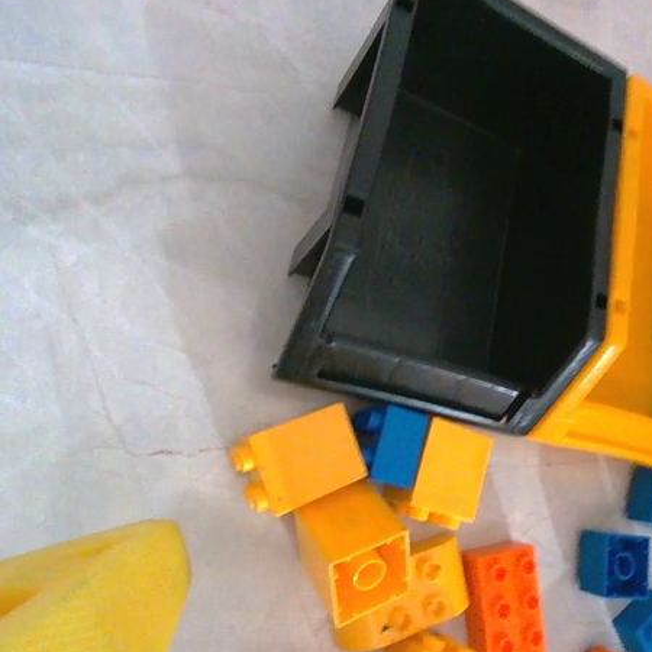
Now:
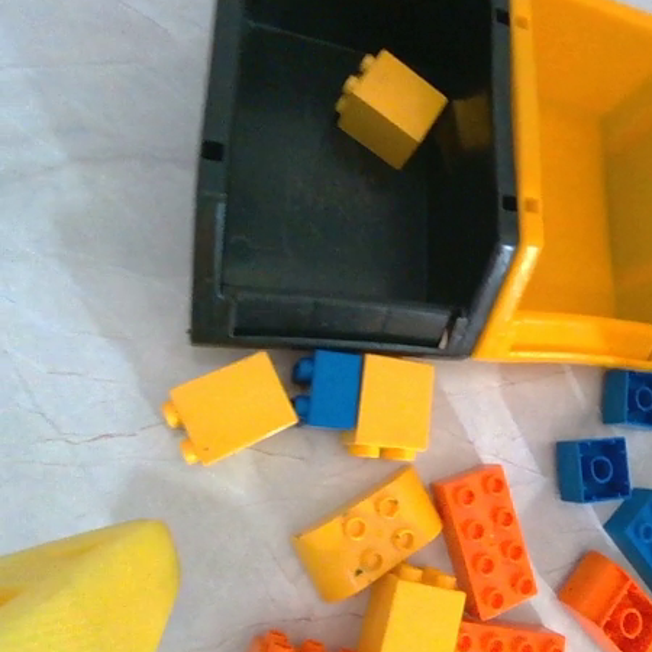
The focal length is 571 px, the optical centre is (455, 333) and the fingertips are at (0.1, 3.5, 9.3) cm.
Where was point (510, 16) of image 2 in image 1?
[624, 127]
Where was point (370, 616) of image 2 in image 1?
out of view
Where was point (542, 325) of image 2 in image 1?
[599, 417]
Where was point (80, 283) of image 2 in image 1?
[171, 295]
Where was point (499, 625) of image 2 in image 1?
out of view
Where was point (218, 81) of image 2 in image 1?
[366, 142]
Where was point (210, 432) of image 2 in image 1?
[285, 482]
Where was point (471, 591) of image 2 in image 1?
out of view
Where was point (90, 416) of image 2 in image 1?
[153, 430]
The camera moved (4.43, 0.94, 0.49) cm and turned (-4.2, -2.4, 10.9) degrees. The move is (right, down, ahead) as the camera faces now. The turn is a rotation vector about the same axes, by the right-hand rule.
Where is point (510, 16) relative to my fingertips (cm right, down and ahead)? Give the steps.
Match in image 1: (624, 127)
Lens distortion: small
Without the rotation = (624, 127) rotated by (4.2, 2.4, -10.9) degrees = (608, 43)
Parallax in x = 608 - 510 = 98 px
Pixels from centre = 608 - 455 = 153 px
Depth = (focal length * move right - pixels from centre * move ahead) / parallax = (571 * 4.43 - 153 * 0.49) / 98 = (2529.53 - 74.97) / 98 = 2454.56 / 98 = 25.0 cm
Right of the camera ≈ 2.5 cm
Down from the camera ≈ -14.0 cm
Offset = (right, down, depth) - fingertips = (2.5, -14.0, 25.0) - (0.1, 3.5, 9.3) = (2.4, -17.5, 15.7) cm
Is that point where the fingertips would close? no
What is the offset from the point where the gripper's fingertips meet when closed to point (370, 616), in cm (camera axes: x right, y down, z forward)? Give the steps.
Match in image 1: out of view, so can't triangulate
Depth ≈ 24.5 cm
Right of the camera = (x - centre x) * depth / focal length = (370 - 455) * 24.5 / 571 = -3.6 cm
Down from the camera = (y - centre y) * depth / focal length = (616 - 333) * 24.5 / 571 = 12.1 cm
Offset = (right, down, depth) - fingertips = (-3.6, 12.1, 24.5) - (0.1, 3.5, 9.3) = (-3.7, 8.6, 15.2) cm
Is that point where the fingertips would close? no
